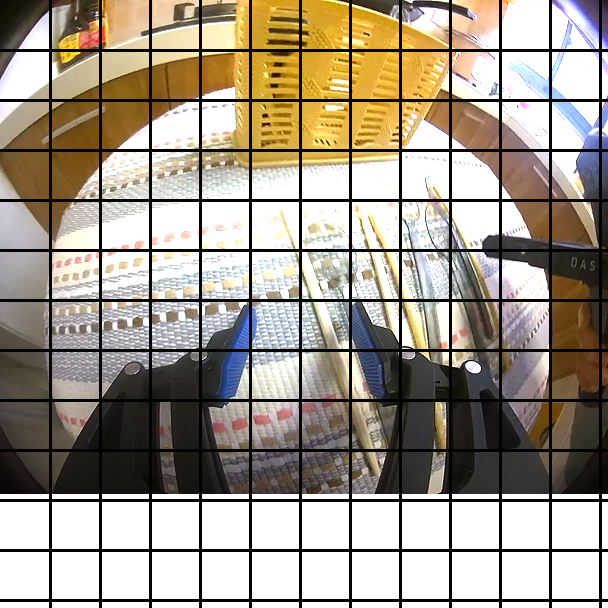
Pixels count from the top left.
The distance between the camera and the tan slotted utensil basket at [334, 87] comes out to 138 mm.
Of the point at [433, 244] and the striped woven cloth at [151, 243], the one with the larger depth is the point at [433, 244].
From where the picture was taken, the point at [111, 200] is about 152 mm away.
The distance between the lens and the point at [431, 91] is 156 mm.
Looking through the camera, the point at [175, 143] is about 195 mm away.
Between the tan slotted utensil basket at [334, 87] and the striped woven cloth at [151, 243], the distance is 172 mm.
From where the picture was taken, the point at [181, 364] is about 68 mm away.
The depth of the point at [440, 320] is 147 mm.
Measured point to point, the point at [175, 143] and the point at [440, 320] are 287 mm apart.
